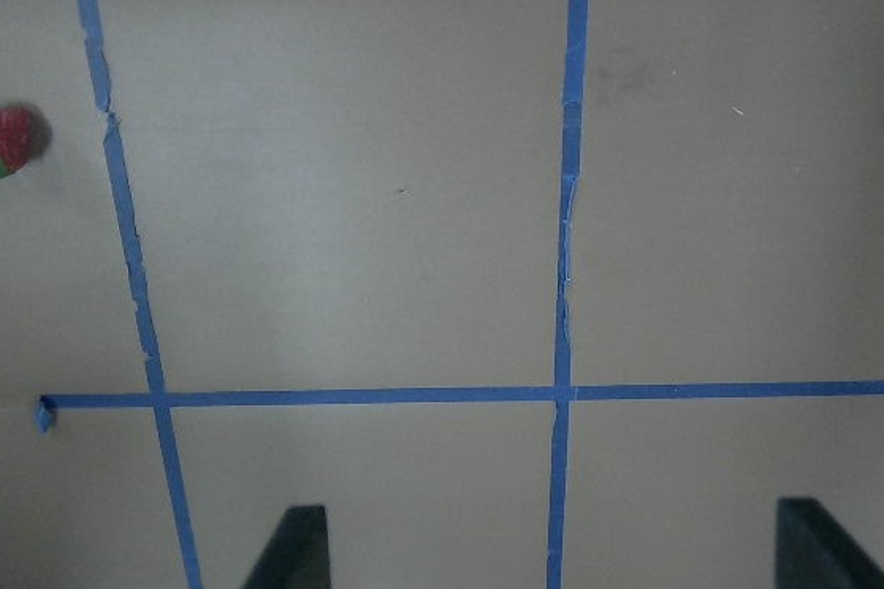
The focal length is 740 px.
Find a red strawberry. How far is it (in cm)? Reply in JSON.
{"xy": [5, 125], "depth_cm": 36.6}
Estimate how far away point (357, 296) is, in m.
0.423
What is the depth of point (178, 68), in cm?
37.5
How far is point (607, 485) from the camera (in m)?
0.475
